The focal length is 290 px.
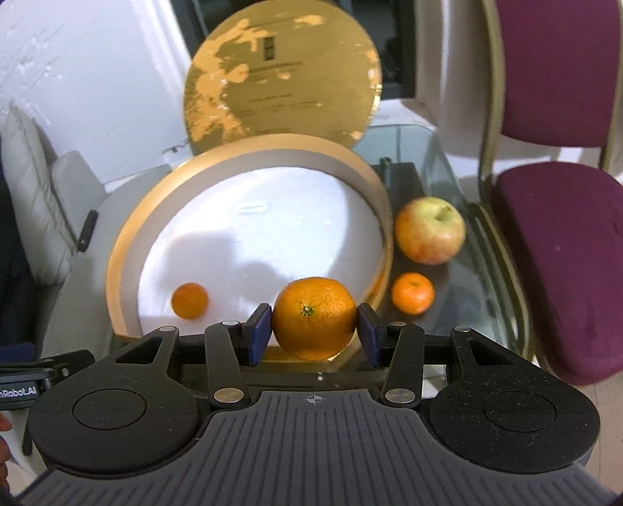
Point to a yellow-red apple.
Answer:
[430,230]

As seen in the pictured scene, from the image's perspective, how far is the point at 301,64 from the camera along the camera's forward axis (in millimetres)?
416

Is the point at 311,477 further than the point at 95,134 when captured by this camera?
No

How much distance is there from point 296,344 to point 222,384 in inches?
2.93

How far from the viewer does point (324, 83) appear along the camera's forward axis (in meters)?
0.42

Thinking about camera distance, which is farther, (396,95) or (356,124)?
(396,95)

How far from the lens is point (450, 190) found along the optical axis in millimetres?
454

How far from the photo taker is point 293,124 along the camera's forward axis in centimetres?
44.9

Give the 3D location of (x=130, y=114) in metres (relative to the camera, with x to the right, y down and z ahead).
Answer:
(-0.417, -0.299, 0.492)

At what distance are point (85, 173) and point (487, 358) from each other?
0.89 meters

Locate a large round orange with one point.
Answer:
(314,317)

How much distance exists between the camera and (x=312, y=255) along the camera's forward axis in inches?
13.99

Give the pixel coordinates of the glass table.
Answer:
[439, 155]

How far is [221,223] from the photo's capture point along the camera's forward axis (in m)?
0.42

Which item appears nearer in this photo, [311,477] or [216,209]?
[311,477]

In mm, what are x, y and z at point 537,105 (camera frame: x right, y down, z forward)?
(380, -252, 354)

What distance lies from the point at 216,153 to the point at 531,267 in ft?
1.66

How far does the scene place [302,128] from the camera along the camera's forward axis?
44.8cm

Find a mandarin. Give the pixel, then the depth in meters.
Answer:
(412, 293), 0.288 meters

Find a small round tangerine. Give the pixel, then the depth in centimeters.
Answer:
(190, 301), 30.4 centimeters

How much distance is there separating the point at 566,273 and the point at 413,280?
239 millimetres

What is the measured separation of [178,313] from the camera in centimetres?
30.5
